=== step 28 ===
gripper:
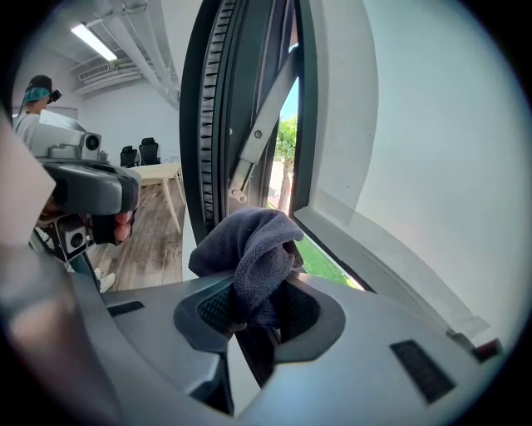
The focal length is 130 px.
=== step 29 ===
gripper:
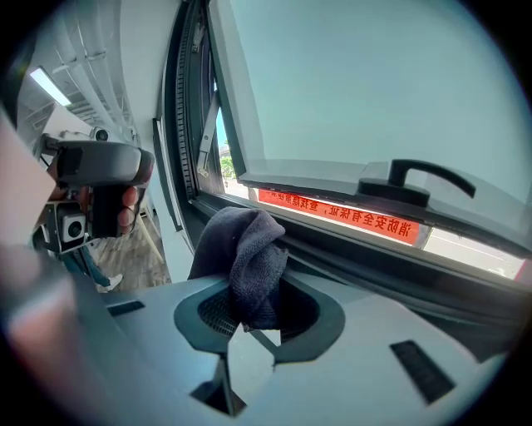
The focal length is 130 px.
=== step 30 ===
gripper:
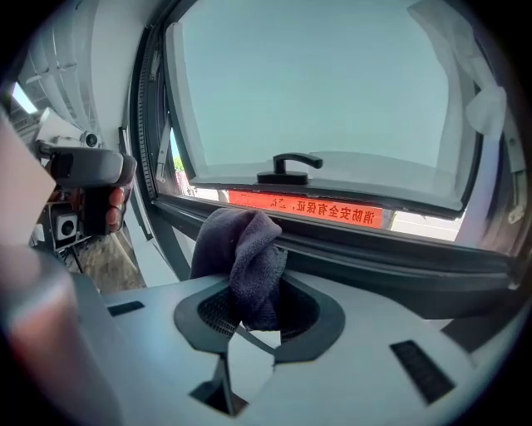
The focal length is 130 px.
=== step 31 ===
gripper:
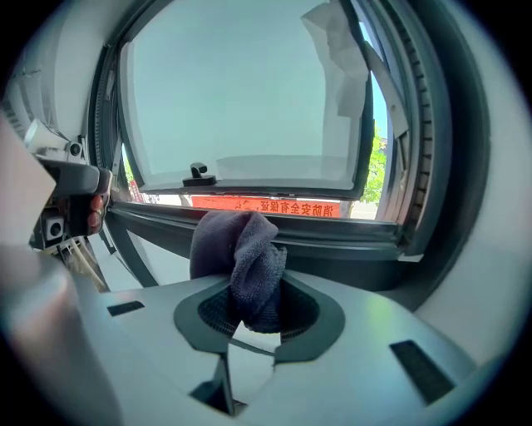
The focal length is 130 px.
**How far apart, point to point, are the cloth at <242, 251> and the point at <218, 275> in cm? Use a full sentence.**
The distance of the cloth at <242, 251> from the point at <218, 275> is about 3.0 centimetres.

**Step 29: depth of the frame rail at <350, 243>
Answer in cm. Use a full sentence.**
The distance from the camera to the frame rail at <350, 243> is 8.4 centimetres.

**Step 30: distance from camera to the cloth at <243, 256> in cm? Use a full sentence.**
By my estimate, the cloth at <243, 256> is 8.1 centimetres from the camera.

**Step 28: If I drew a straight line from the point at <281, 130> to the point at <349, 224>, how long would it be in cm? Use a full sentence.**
Between the point at <281, 130> and the point at <349, 224>, the distance is 19.3 centimetres.

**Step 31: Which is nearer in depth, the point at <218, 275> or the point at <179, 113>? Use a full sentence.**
In the depth comparison of the point at <218, 275> and the point at <179, 113>, the closer one is the point at <218, 275>.

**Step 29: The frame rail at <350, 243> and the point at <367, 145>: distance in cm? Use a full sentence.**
The straight-line distance between the frame rail at <350, 243> and the point at <367, 145> is 19.2 centimetres.

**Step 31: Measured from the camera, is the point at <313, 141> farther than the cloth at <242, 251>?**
yes

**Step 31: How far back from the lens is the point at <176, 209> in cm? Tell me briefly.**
The point at <176, 209> is at a depth of 17.5 centimetres.

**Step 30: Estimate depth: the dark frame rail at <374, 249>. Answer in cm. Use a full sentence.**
The dark frame rail at <374, 249> appears at a camera distance of 8.5 centimetres.

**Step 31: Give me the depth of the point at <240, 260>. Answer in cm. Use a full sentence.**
Seen from the camera, the point at <240, 260> lies at a depth of 8.0 centimetres.

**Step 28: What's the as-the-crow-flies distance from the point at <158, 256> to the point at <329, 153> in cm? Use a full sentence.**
A string stretched from the point at <158, 256> to the point at <329, 153> would measure 155.9 centimetres.

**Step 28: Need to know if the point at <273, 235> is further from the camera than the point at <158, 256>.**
no

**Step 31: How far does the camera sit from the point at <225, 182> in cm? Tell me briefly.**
The depth of the point at <225, 182> is 31.6 centimetres.

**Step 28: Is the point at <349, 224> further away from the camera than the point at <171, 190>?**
no

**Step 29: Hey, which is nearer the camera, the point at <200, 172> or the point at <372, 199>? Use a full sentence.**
Looking at the point at <200, 172> and the point at <372, 199>, the camera sits closer to the point at <372, 199>.

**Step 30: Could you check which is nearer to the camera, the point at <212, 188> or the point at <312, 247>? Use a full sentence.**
When the point at <212, 188> and the point at <312, 247> are compared by distance to the camera, the closer is the point at <312, 247>.

